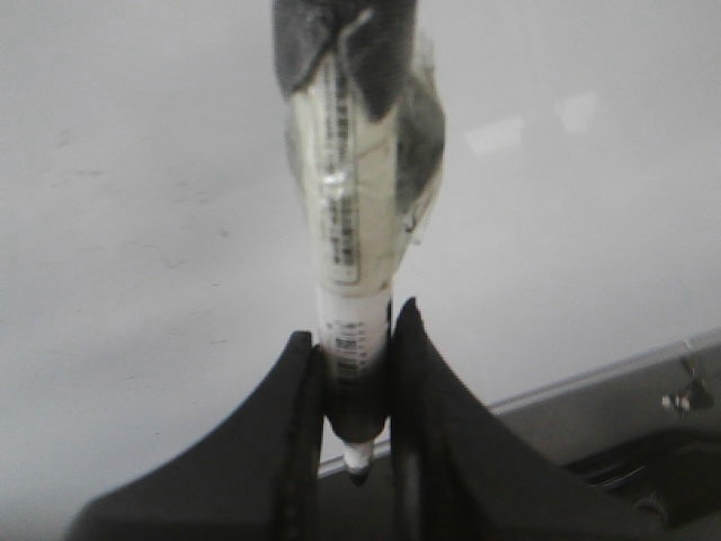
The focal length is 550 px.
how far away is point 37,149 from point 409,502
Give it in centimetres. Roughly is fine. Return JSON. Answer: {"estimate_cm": 17}
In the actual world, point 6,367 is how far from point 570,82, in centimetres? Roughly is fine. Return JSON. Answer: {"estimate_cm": 27}
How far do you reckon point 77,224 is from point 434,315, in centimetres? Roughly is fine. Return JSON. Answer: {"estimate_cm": 18}
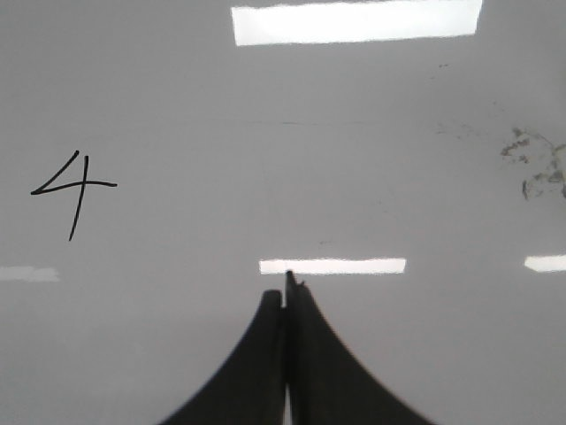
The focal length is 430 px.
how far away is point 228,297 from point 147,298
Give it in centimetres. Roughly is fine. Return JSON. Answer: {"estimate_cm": 6}
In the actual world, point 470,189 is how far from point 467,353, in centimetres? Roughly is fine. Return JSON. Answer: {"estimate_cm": 12}
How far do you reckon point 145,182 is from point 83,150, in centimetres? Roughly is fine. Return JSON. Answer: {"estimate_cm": 6}
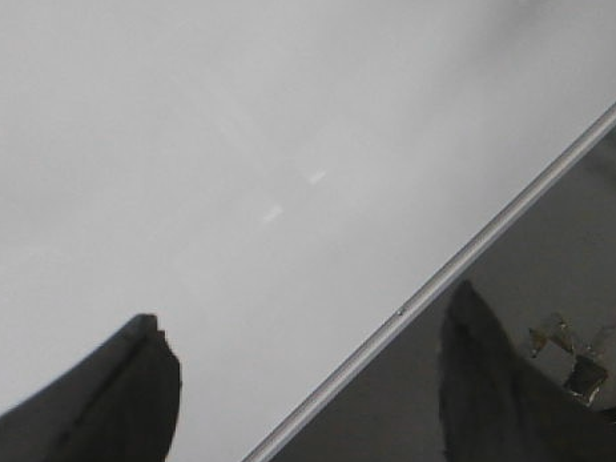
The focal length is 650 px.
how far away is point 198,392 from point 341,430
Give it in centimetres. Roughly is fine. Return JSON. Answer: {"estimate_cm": 77}
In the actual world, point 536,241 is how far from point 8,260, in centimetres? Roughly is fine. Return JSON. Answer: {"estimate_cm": 104}
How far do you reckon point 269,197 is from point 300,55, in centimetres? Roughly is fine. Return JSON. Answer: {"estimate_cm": 8}
